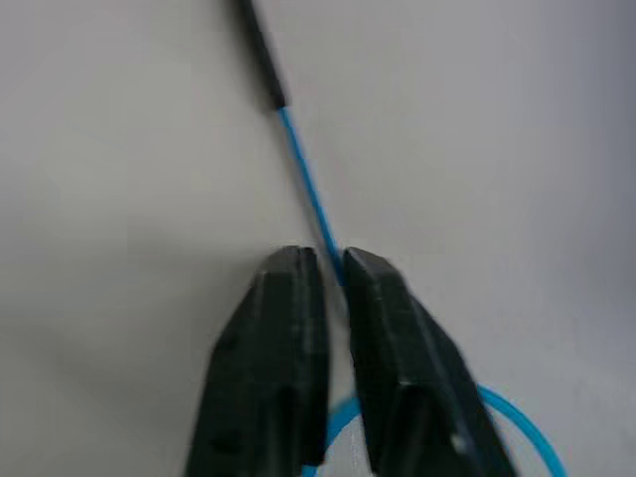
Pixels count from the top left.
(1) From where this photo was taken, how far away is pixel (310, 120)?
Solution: 101 millimeters
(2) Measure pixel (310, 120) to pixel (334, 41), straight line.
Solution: 21 millimeters
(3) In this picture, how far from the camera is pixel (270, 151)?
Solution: 96 millimeters
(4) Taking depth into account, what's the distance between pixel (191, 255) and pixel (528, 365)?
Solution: 98 millimeters
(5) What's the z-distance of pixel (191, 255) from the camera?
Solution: 93 millimeters
